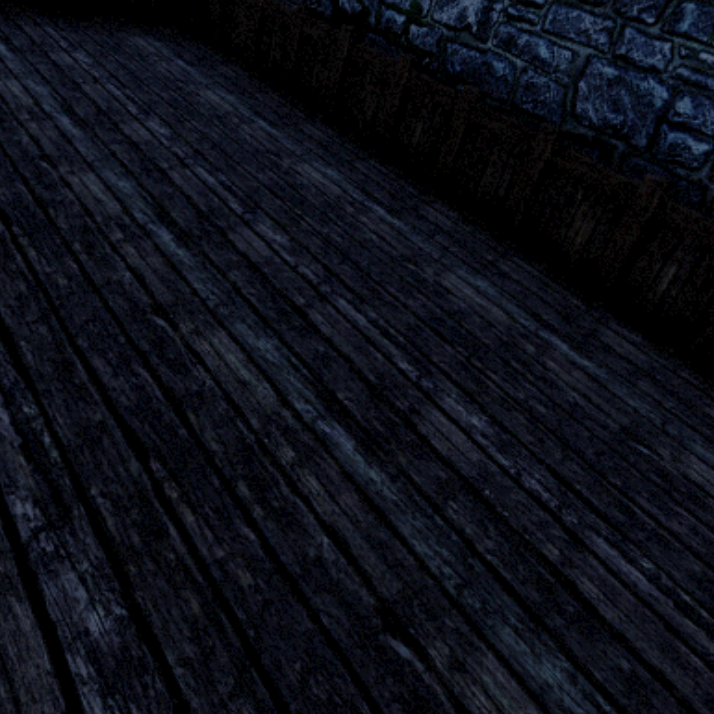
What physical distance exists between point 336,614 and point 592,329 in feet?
10.1

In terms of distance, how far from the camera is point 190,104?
19.8 feet

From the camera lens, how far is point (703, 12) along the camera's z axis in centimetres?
404

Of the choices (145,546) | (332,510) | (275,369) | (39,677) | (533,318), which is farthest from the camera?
(533,318)

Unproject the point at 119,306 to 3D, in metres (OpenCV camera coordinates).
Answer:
(-1.30, -0.30, 3.28)

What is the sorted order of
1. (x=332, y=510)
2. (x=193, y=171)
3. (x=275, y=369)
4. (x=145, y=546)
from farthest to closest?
(x=193, y=171) → (x=275, y=369) → (x=332, y=510) → (x=145, y=546)

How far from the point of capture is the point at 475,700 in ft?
7.27

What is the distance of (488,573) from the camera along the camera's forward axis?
2.61m

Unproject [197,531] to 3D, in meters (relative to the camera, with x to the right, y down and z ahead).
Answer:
(-0.61, 0.64, 2.41)

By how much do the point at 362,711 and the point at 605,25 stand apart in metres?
5.06

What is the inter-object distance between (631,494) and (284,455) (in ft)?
5.99

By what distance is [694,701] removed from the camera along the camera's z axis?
242 cm

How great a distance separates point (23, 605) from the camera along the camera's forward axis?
81.3 inches

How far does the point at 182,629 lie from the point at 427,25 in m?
5.94

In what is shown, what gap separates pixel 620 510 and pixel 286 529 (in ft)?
5.58

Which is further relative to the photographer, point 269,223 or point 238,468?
point 269,223

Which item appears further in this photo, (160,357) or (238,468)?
(160,357)

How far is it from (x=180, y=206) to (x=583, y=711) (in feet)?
12.3

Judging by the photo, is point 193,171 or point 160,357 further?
point 193,171

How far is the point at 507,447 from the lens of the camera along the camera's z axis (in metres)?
3.22

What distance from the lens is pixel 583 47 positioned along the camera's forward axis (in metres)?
4.76

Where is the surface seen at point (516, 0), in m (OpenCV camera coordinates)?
(1.49, -3.32, 5.07)

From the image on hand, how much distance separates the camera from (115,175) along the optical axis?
4419 millimetres
